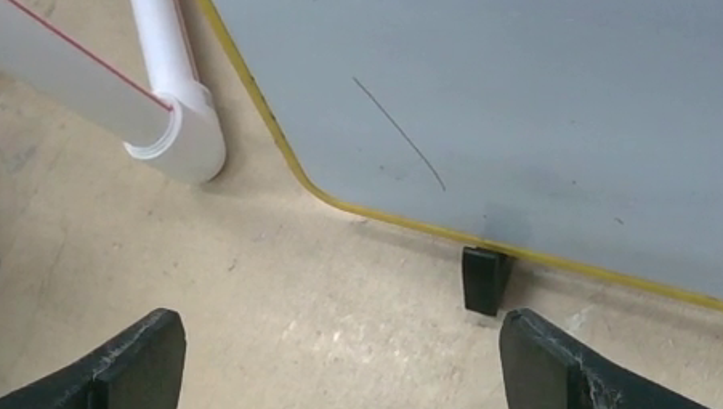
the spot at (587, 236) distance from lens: 0.233 metres
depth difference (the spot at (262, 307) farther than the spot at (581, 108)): 0.138 metres
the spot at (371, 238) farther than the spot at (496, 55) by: 0.128 metres
